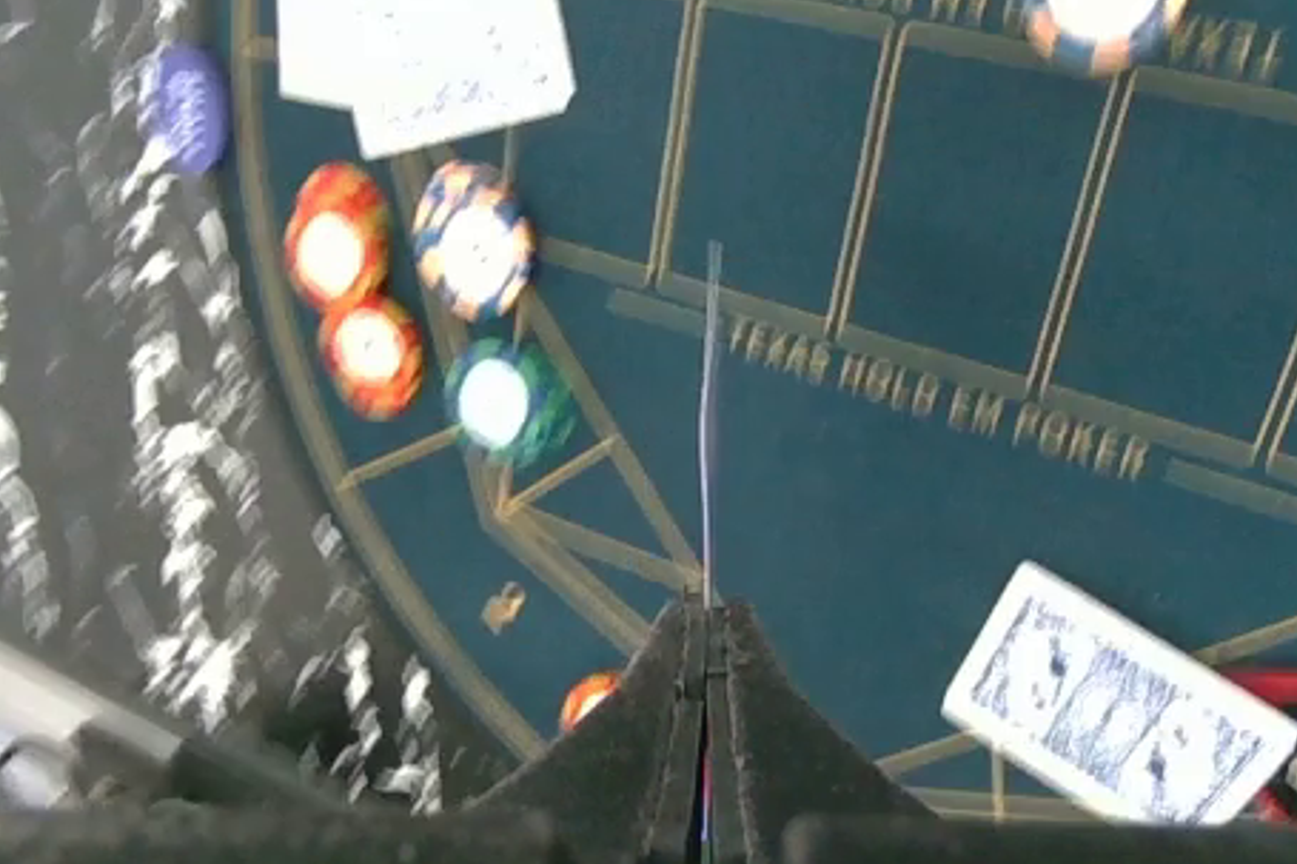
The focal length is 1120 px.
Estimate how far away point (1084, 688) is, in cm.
34.0
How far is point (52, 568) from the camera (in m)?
0.578
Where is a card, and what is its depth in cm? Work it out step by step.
Pixel: (1076, 694)
Endpoints: (980, 637), (1251, 800)
Size in pixels = √((1251 − 980)² + (800 − 637)²) = 316 px
Actual size ≈ 9.0 cm
Depth = focal length × actual size ÷ size in pixels = 1120 × 9.0 ÷ 316 = 31.9 cm
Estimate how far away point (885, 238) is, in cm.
32.8
